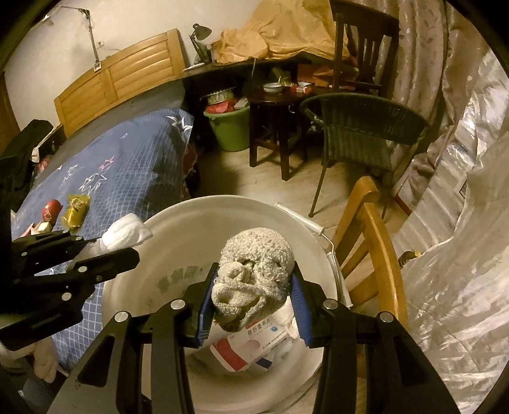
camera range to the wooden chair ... 20.6 cm.
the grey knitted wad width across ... 3.9 cm.
